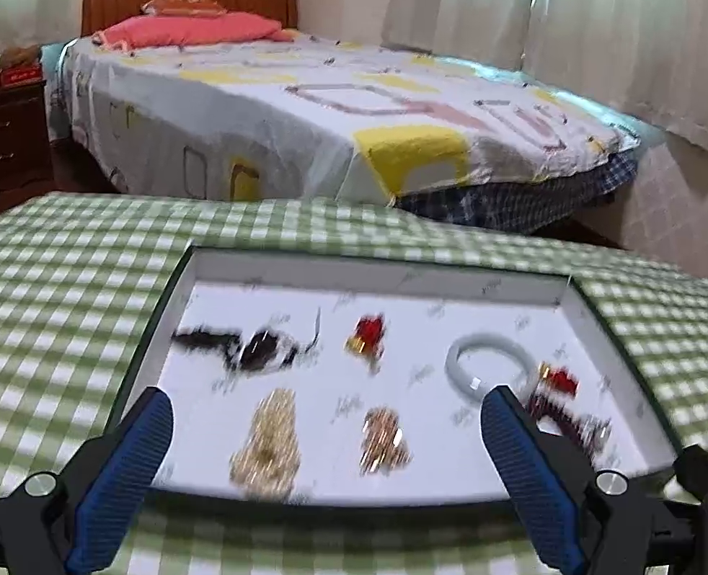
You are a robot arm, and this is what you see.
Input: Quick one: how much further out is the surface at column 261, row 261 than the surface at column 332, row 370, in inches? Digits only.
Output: 2.2
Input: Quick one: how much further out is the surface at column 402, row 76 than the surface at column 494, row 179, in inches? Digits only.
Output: 15.7
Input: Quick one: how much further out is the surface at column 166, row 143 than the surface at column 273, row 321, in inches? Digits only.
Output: 20.9
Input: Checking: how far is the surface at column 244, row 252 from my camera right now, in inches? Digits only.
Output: 13.1
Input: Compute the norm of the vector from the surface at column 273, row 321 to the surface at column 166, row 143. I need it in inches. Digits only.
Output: 27.9
